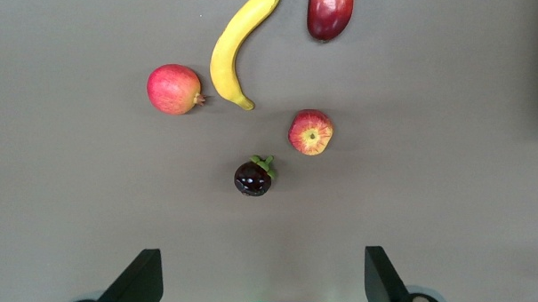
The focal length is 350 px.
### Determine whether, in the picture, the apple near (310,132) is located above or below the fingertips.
above

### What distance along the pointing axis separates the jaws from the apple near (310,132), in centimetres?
35.8 centimetres

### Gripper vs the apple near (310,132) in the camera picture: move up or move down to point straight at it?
up

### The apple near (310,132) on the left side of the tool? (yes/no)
no

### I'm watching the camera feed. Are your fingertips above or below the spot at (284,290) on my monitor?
above

